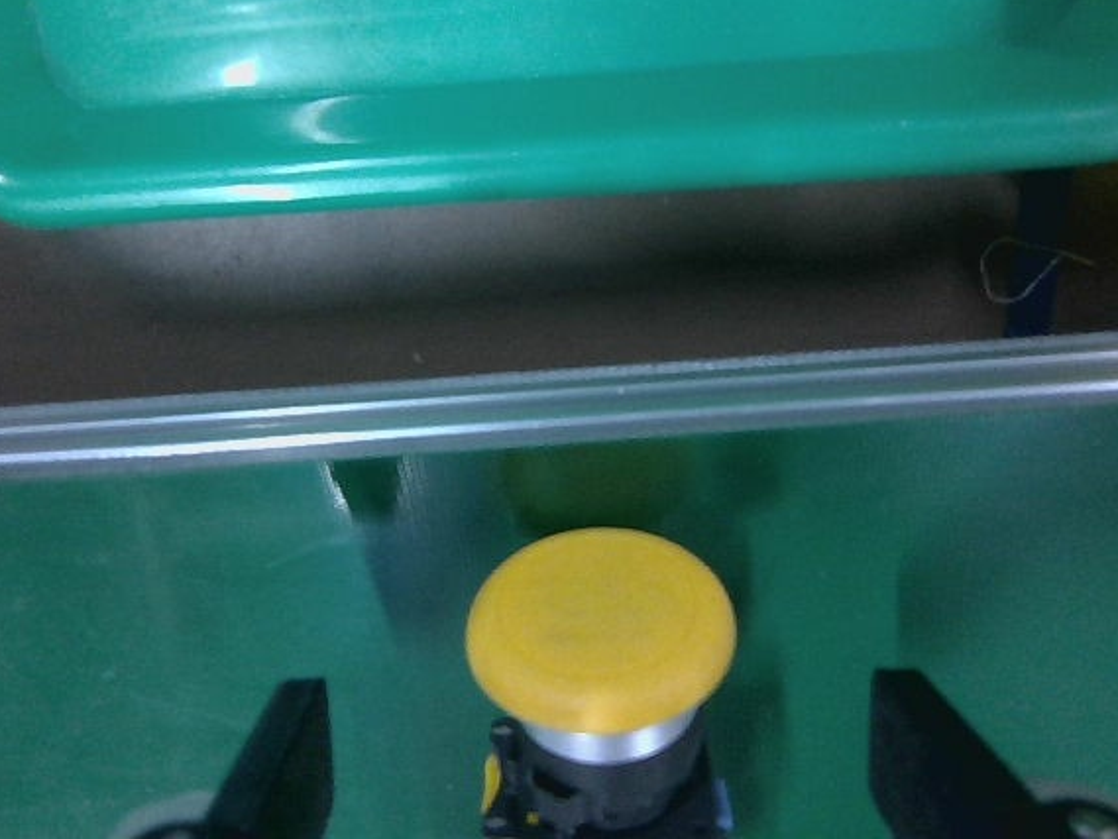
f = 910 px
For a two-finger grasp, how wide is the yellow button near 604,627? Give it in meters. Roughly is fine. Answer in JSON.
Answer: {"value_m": 0.04}
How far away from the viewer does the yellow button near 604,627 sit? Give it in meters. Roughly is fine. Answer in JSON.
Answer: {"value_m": 0.13}
